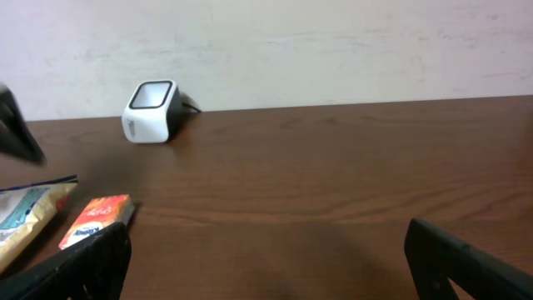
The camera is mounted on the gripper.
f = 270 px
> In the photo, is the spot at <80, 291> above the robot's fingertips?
no
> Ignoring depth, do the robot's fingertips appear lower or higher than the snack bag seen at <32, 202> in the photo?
lower
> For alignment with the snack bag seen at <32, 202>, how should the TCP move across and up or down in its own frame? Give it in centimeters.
left 27.9 centimeters and down 12.0 centimeters
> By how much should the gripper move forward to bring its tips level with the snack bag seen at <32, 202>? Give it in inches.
about 7.5 inches
